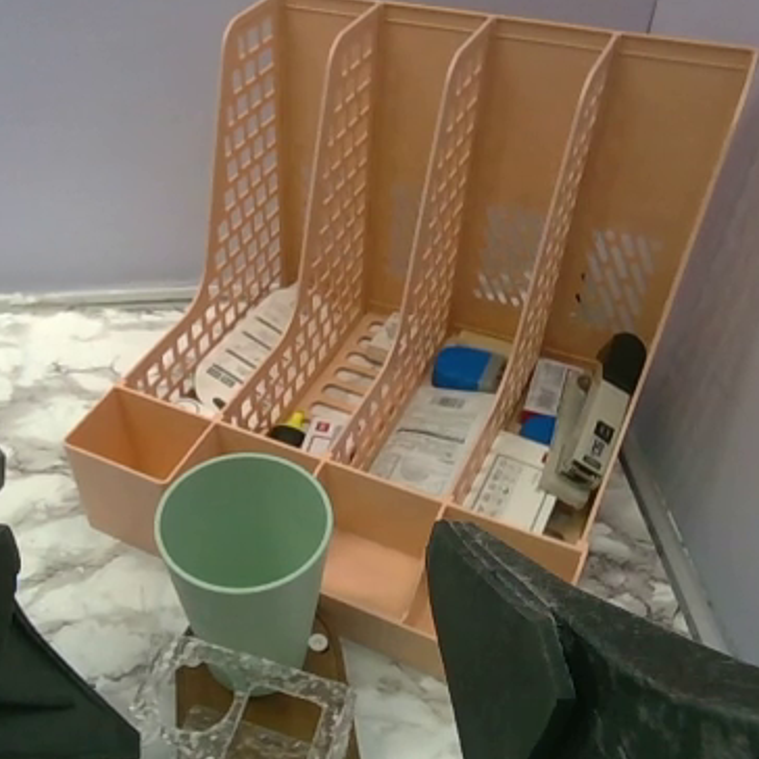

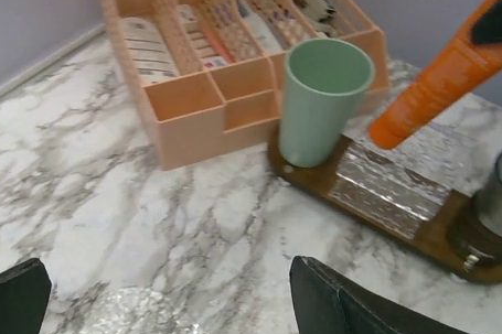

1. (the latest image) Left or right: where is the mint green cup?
right
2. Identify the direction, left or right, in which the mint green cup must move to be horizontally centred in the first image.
right
